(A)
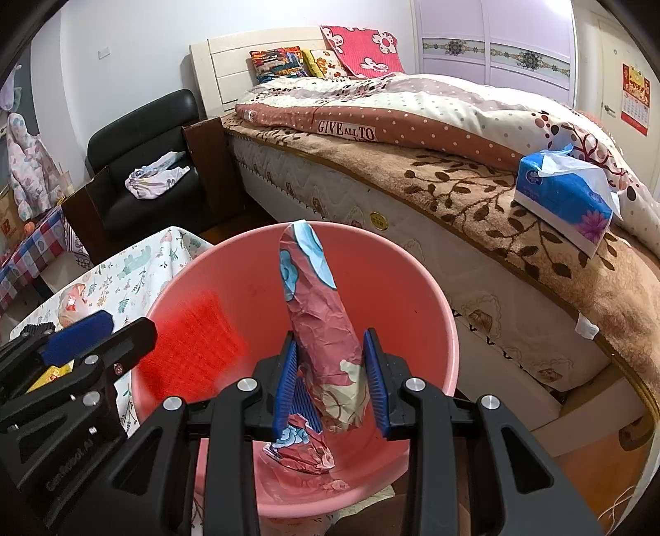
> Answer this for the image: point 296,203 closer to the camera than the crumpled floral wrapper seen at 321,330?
No
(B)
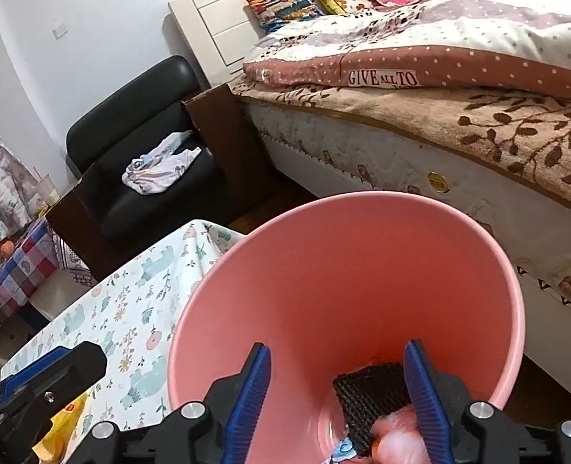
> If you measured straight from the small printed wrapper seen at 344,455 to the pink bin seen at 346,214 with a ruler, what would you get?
23.7 centimeters
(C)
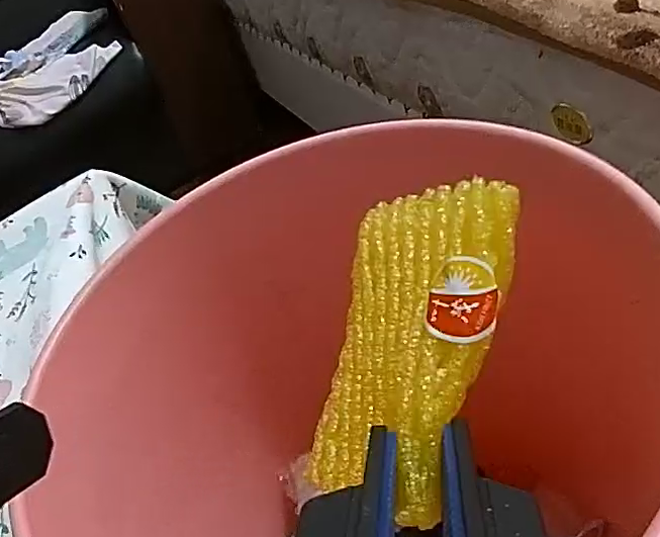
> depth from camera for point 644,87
35.6 centimeters
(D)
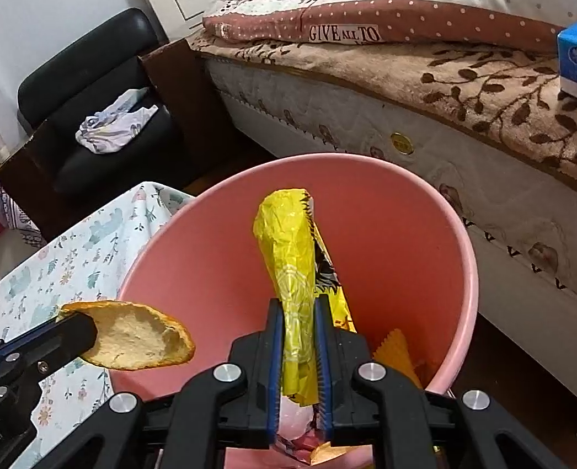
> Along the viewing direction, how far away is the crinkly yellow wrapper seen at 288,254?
12.6 centimeters
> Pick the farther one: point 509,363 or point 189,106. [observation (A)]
Point 189,106
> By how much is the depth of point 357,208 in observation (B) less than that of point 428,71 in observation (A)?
176.1 centimeters
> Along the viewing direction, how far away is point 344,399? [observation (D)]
7.5 centimeters
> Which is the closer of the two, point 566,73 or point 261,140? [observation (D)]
Point 566,73
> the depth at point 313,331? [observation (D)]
11.0 centimeters
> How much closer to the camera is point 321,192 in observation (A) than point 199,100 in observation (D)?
59.3 centimeters
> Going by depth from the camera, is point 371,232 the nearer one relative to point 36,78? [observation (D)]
Yes
